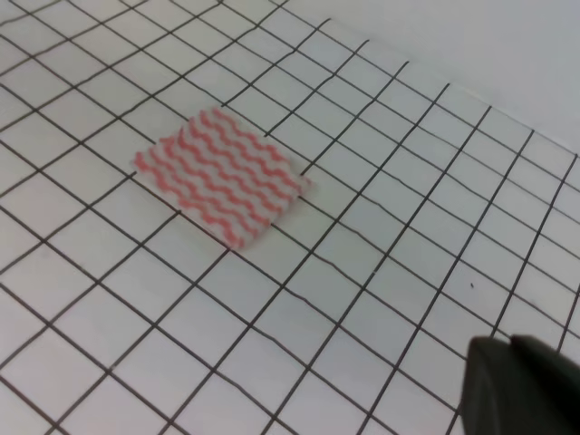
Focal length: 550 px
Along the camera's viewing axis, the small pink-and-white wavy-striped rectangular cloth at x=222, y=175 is 0.419 metres out.
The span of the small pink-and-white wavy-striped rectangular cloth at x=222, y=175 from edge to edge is 0.106 metres.
